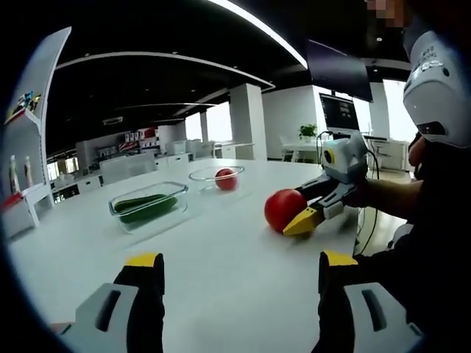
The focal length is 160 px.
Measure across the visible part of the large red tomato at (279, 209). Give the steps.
Actual size ≈ 6.9 cm
Opposite edges: (268, 221), (298, 191)
Size in pixels = √((298 - 268)² + (221 - 191)²) = 42 px
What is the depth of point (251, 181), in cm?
56.7
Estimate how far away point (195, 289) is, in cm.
14.6
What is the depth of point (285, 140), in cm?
274.0
